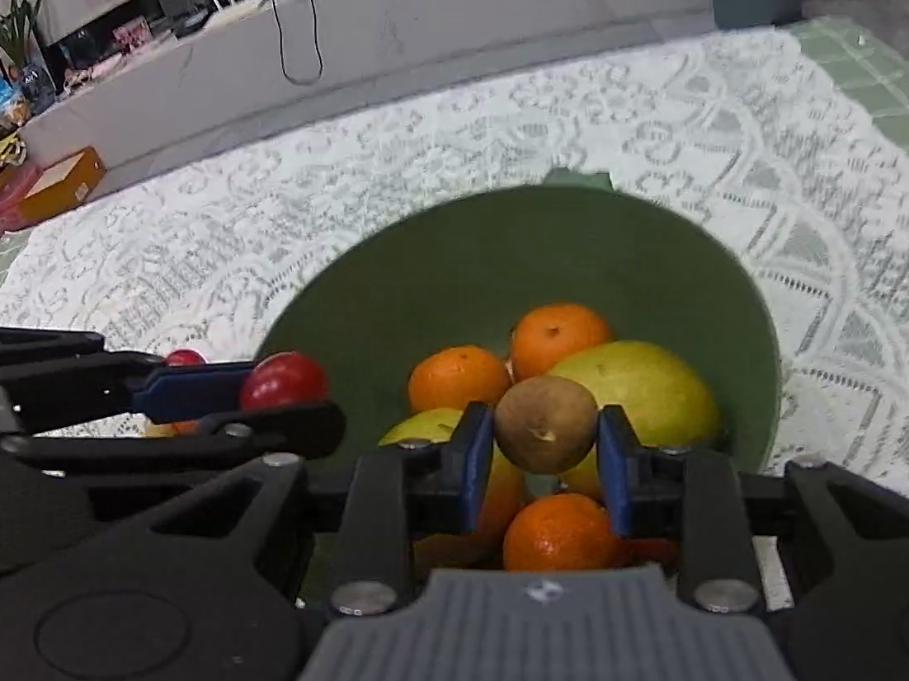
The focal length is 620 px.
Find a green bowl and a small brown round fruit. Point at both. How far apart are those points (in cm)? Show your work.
Green bowl: at (453, 274), depth: about 29.1 cm
Small brown round fruit: at (544, 415), depth: about 13.5 cm
Difference in the image plane: about 5.3 cm
Depth difference = 29.1 - 13.5 = 15.6 cm
Straight-line distance = sqrt(difference in the image plane^2 + depth difference^2) = sqrt(5.3^2 + 15.6^2) = 16.5 cm
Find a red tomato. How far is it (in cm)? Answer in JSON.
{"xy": [288, 378], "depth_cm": 18.8}
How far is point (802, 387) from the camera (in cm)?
26.5
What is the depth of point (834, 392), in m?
0.259
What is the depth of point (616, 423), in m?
0.127
